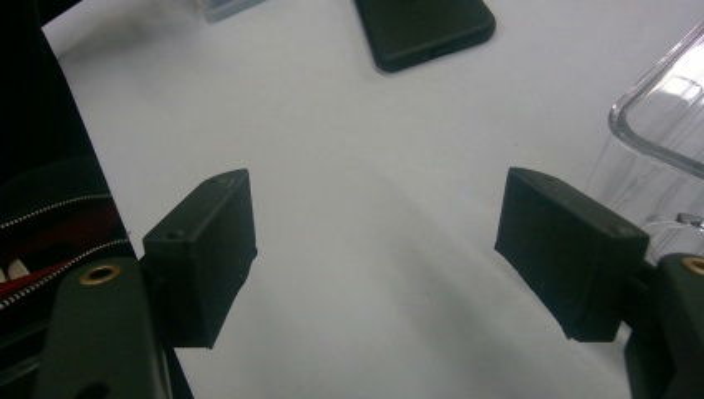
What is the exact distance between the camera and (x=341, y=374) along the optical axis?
0.144m

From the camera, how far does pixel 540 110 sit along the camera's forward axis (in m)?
0.184

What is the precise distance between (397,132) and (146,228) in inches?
6.25

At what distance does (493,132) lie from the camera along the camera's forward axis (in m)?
0.185

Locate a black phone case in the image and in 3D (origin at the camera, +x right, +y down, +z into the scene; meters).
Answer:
(427, 29), at (0.049, -0.108, 0.229)

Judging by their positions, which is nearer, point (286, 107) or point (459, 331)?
point (459, 331)

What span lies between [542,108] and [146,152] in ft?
0.831

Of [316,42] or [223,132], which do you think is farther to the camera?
[316,42]

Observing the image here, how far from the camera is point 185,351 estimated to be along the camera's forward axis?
0.167 metres

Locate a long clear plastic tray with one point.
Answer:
[663,107]

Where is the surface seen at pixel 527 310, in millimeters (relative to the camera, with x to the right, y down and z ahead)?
(67, 42, 137)

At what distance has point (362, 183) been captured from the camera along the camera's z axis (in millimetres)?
191

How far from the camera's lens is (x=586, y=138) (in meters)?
0.169

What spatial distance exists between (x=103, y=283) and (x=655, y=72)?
23.8 centimetres

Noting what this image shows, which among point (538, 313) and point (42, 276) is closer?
point (538, 313)

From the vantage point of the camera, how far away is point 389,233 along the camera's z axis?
17.1 cm

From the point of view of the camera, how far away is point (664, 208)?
0.142 m

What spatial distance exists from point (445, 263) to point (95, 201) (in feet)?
0.827

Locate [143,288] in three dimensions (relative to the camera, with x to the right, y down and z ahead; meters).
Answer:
(-0.038, 0.016, 0.066)
